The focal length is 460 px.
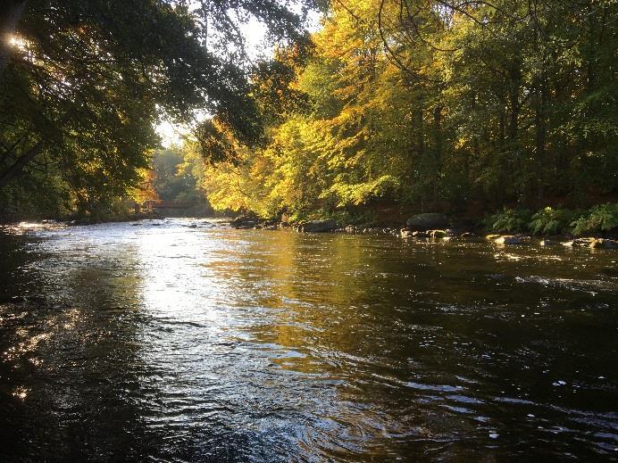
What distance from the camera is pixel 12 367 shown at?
189 inches

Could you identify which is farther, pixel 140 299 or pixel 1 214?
pixel 1 214

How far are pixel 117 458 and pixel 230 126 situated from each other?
327 inches

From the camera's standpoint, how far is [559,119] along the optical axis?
2116cm

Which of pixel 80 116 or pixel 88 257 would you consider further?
pixel 88 257

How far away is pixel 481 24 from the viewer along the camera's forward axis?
353 cm

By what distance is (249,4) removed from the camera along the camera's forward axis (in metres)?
9.84

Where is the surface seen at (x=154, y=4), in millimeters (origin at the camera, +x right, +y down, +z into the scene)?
(-2818, -4141, 8414)

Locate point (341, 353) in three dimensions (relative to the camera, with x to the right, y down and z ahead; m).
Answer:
(0.38, 1.41, 5.35)

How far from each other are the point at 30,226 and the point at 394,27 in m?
35.1

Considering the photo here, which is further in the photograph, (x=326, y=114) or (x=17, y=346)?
(x=326, y=114)

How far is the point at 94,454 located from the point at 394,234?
22.8m

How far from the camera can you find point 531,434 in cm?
341

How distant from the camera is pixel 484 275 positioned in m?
10.9

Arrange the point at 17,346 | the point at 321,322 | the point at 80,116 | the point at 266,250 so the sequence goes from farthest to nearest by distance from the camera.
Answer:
1. the point at 266,250
2. the point at 80,116
3. the point at 321,322
4. the point at 17,346

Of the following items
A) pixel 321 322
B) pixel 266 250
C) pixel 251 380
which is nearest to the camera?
pixel 251 380

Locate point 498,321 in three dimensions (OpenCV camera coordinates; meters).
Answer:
(2.74, 1.30, 6.68)

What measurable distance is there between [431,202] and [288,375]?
25.3 metres

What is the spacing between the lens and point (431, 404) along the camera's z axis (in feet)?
12.9

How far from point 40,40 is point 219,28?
3.56 metres

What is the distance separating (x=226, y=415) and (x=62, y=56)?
29.4 ft

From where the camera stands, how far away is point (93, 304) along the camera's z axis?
796 centimetres

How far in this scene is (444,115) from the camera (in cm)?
2803
